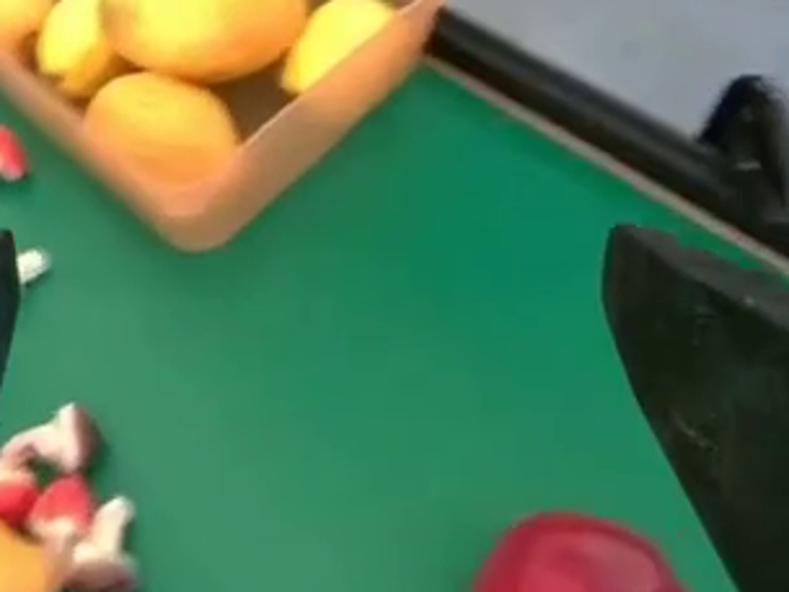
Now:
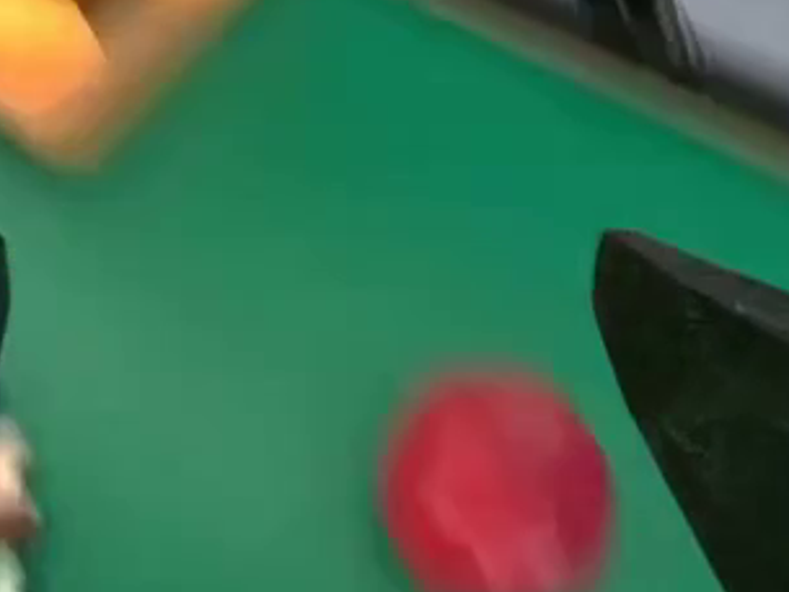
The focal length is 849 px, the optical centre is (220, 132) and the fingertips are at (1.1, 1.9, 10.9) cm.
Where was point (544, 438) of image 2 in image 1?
[632, 581]
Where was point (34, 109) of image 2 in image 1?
[166, 189]
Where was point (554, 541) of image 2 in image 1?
out of view
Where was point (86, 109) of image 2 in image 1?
[214, 194]
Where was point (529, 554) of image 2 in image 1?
out of view
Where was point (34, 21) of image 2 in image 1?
[180, 112]
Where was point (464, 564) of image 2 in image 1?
out of view
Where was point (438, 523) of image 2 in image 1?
out of view
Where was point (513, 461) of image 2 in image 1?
out of view
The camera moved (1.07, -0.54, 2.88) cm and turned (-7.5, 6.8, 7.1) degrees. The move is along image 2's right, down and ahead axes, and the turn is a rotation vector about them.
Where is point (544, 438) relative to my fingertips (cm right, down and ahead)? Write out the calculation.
In image 1: (632, 581)
Lens distortion: small
Without the rotation = (632, 581) rotated by (7.5, -6.8, -7.1) degrees = (536, 388)
Shift in y = 388 − 438 = -50 px
Pixels from centre = 388 − 132 = 256 px
Depth = (focal length × move down − pixels from centre × move ahead) / shift = (849 × (-0.54) − 256 × 2.88) / (-50) = (-458.46 − 737.28) / (-50) = -1195.74 / (-50) = 23.9 cm
Right of the camera = (x − centre x) × depth / focal length = (544 − 220) × 23.9 / 849 = 9.1 cm
Down from the camera = (y − centre y) × depth / focal length = (438 − 132) × 23.9 / 849 = 8.6 cm
From the fingertips = (right, down, depth) − fingertips = (9.1, 8.6, 23.9) − (1.1, 1.9, 10.9) = (8.0, 6.7, 13.0) cm
Between the fingers? no
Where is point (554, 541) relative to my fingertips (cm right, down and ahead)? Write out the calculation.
In image 1: out of view, so can't triangulate
Estimated depth ≈ 23.5 cm
Right of the camera ≈ 9.4 cm
Down from the camera ≈ 11.4 cm
From the fingertips = (right, down, depth) − fingertips = (9.4, 11.4, 23.5) − (1.1, 1.9, 10.9) = (8.3, 9.5, 12.6) cm
Between the fingers? no
